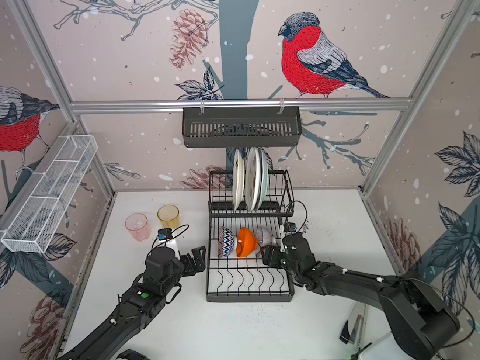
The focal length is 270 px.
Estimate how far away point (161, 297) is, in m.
0.630
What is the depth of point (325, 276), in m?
0.635
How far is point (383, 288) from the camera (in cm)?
49.8
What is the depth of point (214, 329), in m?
0.838
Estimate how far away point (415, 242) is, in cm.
94.9
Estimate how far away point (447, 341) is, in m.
0.455
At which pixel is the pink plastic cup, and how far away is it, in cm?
(138, 228), 100.2 cm
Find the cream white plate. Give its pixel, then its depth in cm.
(238, 168), 76.1 cm
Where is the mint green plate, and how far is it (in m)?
(259, 163), 0.767 m
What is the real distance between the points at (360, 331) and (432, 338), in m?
0.416
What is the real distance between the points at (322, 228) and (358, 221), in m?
0.166
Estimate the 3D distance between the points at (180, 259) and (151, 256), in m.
0.125
